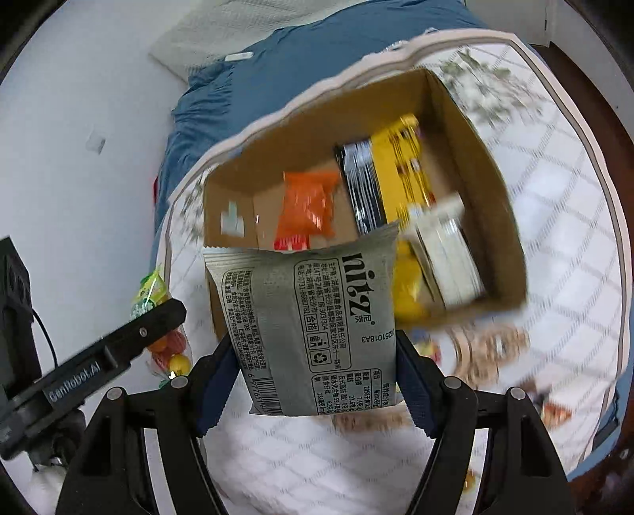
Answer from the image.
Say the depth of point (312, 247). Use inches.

I'd estimate 13.2 inches.

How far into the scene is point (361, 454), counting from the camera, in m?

Close to 0.278 meters.

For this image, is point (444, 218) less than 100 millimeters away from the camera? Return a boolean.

False

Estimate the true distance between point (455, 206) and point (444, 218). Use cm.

1.9 centimeters

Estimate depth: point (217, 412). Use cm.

It's about 7.3 centimeters away.

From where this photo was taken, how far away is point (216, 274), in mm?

Maybe 99 millimeters.

